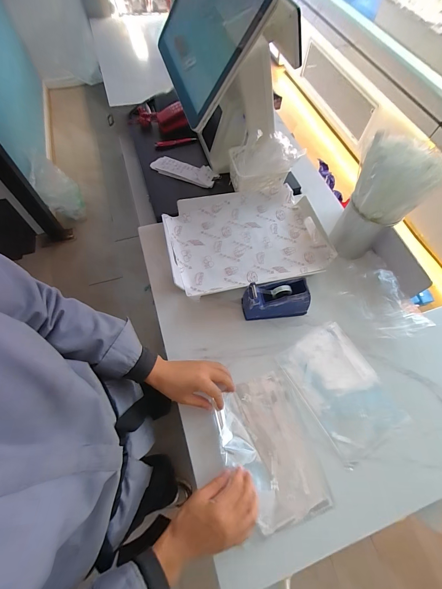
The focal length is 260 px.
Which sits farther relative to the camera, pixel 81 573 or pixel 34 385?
pixel 81 573

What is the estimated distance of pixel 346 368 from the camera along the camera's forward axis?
53.0 centimetres

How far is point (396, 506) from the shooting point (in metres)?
0.427

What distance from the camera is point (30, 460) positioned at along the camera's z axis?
0.768 ft

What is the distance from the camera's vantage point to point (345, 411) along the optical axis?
1.627 ft

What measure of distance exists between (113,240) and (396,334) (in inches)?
63.19

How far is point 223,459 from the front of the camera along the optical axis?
1.433 ft

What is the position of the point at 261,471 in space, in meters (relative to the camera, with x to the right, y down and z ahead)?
(0.070, 0.302, 0.439)

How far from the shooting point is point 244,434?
0.461 metres

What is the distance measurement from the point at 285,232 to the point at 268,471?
0.534 metres

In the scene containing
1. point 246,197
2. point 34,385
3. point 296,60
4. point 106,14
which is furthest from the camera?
point 106,14

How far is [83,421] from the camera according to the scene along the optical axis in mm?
281

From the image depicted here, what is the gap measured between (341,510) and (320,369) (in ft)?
0.743

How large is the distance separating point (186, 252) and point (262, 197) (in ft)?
0.869

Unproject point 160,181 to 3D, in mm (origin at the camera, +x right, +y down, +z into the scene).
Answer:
(-176, -332, 755)

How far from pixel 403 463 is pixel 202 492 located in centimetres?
35.9

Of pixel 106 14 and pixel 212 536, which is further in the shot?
pixel 106 14

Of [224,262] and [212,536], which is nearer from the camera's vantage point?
[212,536]

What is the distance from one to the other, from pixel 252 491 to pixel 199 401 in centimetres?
15.3

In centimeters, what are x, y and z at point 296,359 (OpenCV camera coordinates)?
(15.7, 13.4, 53.4)

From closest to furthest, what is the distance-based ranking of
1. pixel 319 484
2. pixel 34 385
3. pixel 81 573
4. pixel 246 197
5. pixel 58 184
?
pixel 34 385 → pixel 81 573 → pixel 319 484 → pixel 246 197 → pixel 58 184

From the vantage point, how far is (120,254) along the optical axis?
5.368 ft

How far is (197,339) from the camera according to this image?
0.537m
